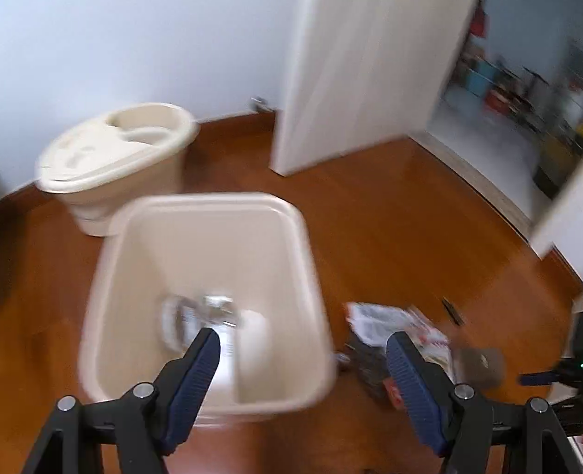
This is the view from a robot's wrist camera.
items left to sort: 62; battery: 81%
Give me the depth of pixel column 167, row 217. (Unit: m)
Answer:
0.311
please estimate depth for the cream bin at column 189, row 243
(Unit: m)
Answer:
0.345
Determine whether pixel column 97, row 107 is positioned at a distance of less than 0.25 metres from the camera. Yes or no?
Answer:
No.
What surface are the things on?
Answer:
A brown, wood-like surface
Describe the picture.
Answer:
A cream bin with a few small items inside stands on a brown surface, with a round cream container behind it, a cluster of small objects to its right, and dark gripper fingers at the bottom edge.
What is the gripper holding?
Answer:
The gripper doesn't appear to be holding anything.
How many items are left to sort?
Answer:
There are 62 items left to sort.
